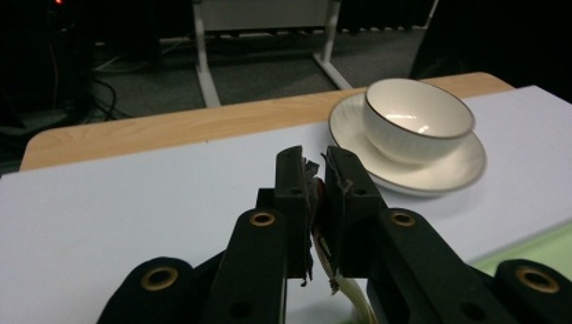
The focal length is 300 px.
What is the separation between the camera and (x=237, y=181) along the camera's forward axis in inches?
12.32

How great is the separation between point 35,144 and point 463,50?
4.989 feet

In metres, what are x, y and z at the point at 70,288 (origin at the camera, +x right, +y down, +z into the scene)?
(-0.160, 0.094, 0.220)

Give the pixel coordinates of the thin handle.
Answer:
(349,288)

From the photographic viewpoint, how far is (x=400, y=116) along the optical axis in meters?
0.363

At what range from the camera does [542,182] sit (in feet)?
1.174

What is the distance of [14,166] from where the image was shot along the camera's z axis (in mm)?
1069

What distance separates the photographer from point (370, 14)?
240.8cm

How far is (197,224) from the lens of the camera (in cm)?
27.1

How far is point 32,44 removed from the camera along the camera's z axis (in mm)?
1051

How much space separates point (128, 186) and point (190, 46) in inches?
75.85

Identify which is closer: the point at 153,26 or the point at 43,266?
the point at 43,266

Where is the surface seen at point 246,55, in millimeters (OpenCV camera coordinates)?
(-262, -696, 1964)

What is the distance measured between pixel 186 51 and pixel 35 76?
3.155ft

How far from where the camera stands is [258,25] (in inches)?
66.97

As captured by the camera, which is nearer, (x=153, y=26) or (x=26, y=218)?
(x=26, y=218)

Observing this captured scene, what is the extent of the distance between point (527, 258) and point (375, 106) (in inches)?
8.21

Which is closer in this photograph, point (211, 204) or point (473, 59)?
point (211, 204)
